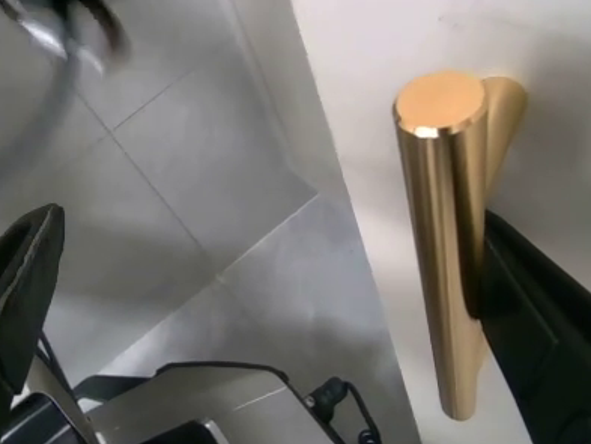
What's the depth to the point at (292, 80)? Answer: 70.2 cm, roughly.
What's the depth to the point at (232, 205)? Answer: 79.6 cm, roughly.
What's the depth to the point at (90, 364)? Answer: 83.1 cm, roughly.
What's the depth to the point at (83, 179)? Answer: 62.0 cm, roughly.
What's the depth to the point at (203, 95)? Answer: 64.0 cm, roughly.
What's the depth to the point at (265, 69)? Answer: 66.9 cm, roughly.
